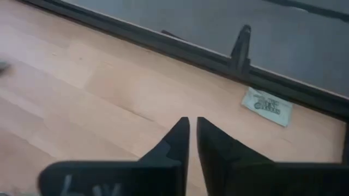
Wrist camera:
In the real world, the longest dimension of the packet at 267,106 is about 65 millimeters.
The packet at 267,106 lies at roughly 239 millimeters from the camera.
